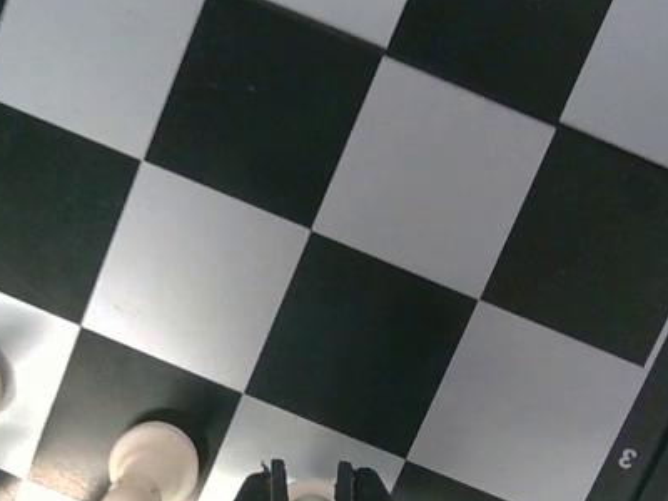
Please tell me the depth of the point at [627, 126] as seen from the camera. (Unit: metres) -> 0.113 metres
How far off is the point at [466, 14] from whoever took this picture (metres)? -> 0.111 metres
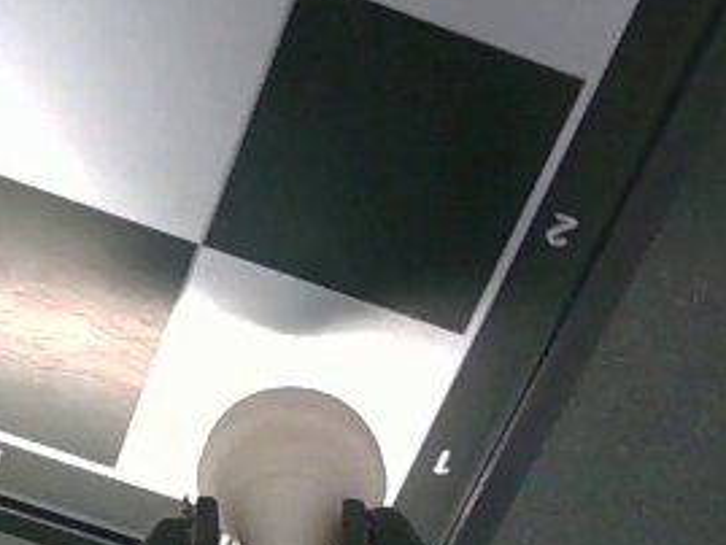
Please tell me the depth of the point at [406, 168] as seen from the camera. (Unit: metres) -> 0.114 metres
How far off is the point at [524, 403] from whoever took this picture (metres)? -> 0.127 metres
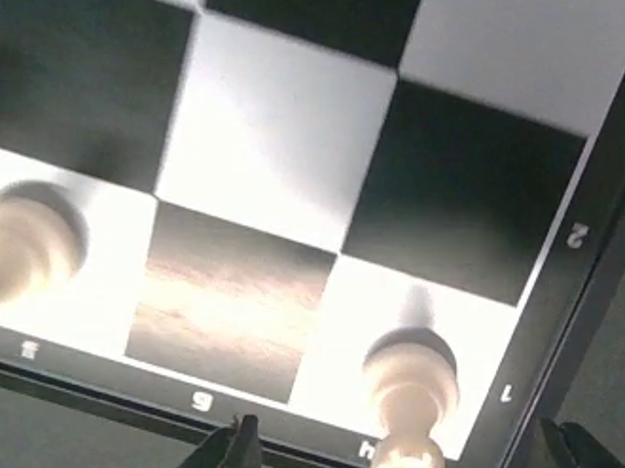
Please tell me the depth of the point at [271, 198] as seen from the camera. (Unit: metres) -> 0.122 metres
How far off is the point at [161, 442] from whoever took this picture (metres)? -> 0.162 metres
